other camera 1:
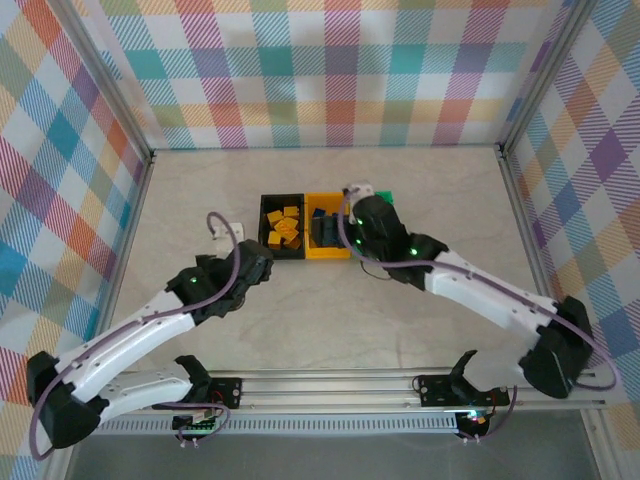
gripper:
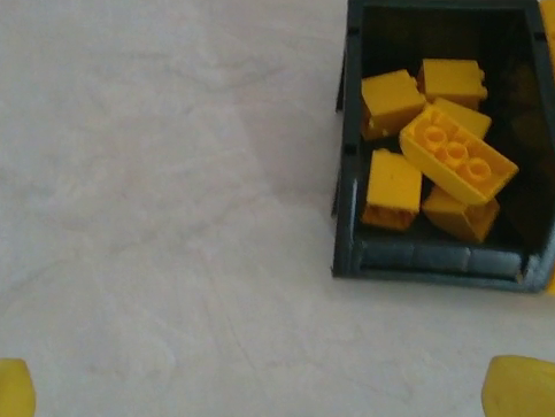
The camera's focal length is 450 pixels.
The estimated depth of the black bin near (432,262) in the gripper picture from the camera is 266 millimetres.
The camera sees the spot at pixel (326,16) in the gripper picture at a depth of 405 millimetres.
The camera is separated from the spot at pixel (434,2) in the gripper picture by 300 millimetres.
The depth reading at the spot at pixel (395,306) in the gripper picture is 289 millimetres.
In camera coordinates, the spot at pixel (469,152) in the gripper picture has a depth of 286 millimetres.
